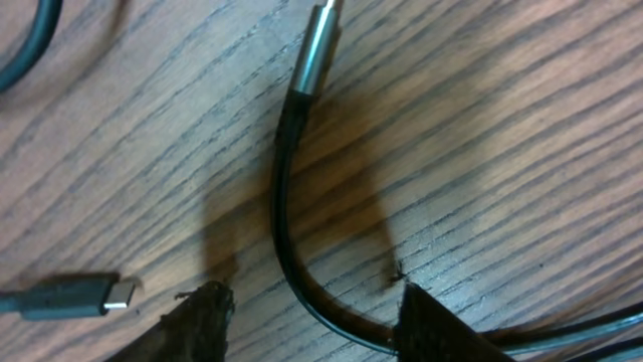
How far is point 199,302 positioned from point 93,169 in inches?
2.17

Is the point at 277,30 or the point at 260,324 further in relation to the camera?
the point at 260,324

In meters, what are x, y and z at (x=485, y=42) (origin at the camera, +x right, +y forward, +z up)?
(0.046, 0.088, 0.037)

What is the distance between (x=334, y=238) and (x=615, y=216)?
0.087 meters

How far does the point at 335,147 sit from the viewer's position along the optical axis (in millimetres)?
95

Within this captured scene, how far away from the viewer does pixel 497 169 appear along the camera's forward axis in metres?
0.096

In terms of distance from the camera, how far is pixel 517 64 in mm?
90

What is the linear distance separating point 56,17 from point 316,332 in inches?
4.51

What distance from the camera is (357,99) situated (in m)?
0.092

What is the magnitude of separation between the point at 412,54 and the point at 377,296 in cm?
7.5

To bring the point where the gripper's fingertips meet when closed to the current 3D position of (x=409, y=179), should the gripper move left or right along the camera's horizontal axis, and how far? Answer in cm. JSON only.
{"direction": "right", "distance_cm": 2.7}

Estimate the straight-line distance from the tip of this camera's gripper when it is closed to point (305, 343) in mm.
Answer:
27

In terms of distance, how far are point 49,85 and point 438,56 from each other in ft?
0.360

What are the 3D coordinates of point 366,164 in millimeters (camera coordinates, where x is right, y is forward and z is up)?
(14, 96, 4)

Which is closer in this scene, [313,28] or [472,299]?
[313,28]

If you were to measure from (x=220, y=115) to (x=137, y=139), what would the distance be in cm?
2.6

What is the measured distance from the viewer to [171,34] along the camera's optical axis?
0.290ft

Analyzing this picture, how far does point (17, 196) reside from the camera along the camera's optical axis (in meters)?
0.099

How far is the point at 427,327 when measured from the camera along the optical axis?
0.239ft

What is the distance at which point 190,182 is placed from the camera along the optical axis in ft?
0.321

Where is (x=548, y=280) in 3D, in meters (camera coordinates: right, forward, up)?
(0.075, 0.105, -0.033)

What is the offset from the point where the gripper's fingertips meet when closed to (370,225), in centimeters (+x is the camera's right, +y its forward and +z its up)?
(1.6, 0.6, 2.1)

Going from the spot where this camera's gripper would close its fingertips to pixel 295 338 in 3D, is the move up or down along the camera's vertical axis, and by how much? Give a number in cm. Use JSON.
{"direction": "down", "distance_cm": 1.9}

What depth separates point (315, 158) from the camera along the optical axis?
9.6cm
